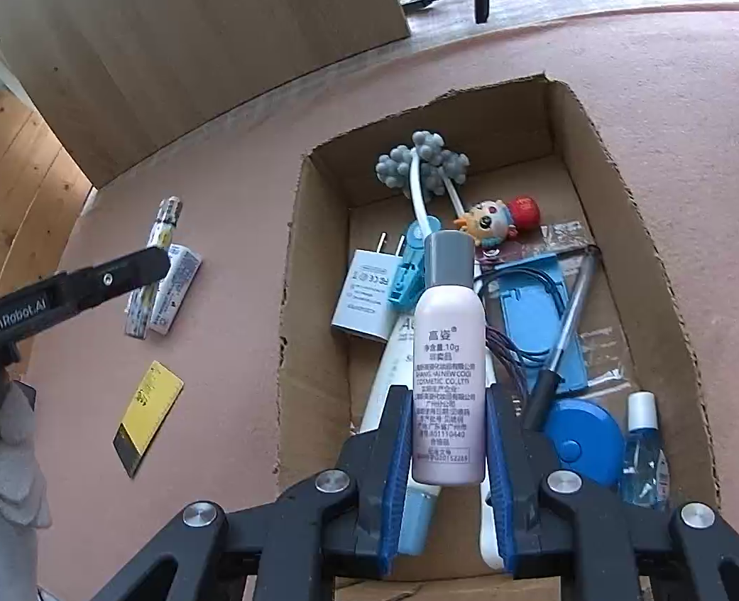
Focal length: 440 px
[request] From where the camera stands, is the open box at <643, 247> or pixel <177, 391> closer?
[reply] The open box at <643, 247> sits closer.
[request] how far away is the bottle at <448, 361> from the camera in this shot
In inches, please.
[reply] Approximately 4.4 inches.
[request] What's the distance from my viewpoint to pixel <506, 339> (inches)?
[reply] Around 8.2 inches.
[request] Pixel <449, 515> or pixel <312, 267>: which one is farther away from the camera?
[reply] It's pixel <312, 267>.
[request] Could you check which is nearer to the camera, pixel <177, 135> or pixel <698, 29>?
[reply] Pixel <698, 29>.
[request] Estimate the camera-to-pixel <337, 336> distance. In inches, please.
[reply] I'd estimate 10.0 inches.
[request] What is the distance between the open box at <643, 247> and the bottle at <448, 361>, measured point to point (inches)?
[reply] approx 4.4 inches
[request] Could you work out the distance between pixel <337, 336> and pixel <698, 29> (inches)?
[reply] Roughly 16.4 inches in a straight line.
